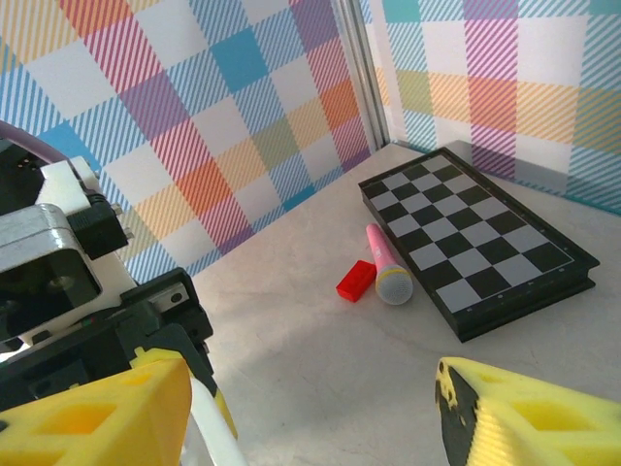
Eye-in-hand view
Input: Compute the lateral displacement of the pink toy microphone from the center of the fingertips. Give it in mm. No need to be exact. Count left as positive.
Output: -116
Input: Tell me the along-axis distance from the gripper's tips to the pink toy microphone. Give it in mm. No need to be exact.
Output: 370
